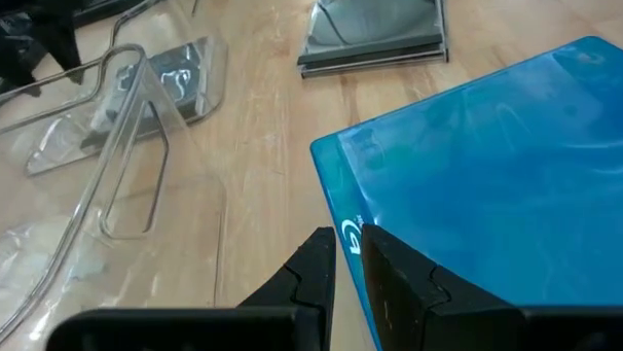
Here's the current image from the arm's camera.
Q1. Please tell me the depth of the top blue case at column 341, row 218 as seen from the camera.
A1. I'd estimate 6.1 inches.

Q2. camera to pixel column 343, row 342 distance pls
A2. Roughly 6.2 inches.

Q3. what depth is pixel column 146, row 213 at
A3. Close to 9.9 inches.

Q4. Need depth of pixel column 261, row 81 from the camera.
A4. 12.6 inches from the camera.

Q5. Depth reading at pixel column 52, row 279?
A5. Roughly 9.3 inches from the viewpoint.

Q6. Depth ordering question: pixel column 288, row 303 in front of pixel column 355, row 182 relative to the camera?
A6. yes

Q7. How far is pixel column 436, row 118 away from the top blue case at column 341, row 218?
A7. My estimate is 2.9 inches.

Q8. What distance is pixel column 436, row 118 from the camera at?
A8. About 6.9 inches.

